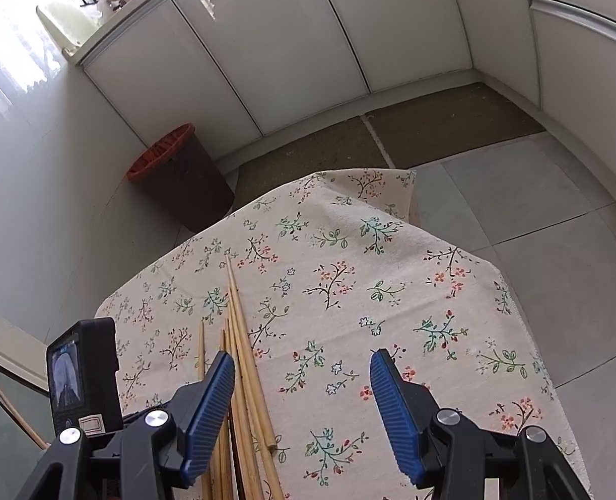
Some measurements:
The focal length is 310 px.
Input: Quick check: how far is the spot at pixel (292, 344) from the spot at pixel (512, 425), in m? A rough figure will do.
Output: 0.20 m
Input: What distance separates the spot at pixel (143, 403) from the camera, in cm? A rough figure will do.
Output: 30 cm
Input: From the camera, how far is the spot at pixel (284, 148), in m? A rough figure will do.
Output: 1.10 m
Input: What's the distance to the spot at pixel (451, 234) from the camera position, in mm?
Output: 595 mm
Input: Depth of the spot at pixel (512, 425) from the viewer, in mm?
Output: 155 mm
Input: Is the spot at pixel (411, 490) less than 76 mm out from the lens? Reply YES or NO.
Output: NO
